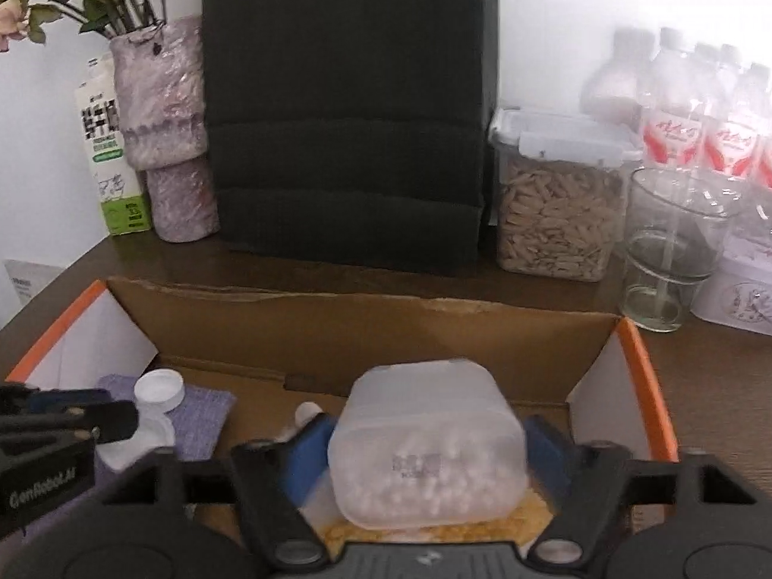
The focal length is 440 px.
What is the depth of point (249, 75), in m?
0.31
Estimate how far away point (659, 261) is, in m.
0.30
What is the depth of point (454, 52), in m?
0.27
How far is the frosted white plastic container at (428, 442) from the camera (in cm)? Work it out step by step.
True size ≈ 5.3 cm
Opposite edges: (329, 454), (523, 434)
Size in pixels = sqrt((523 - 329)^2 + (454 - 434)^2) = 195 px
Distance = focal length * true size / size in pixels = 440 * 5.3 / 195 = 12.0 cm
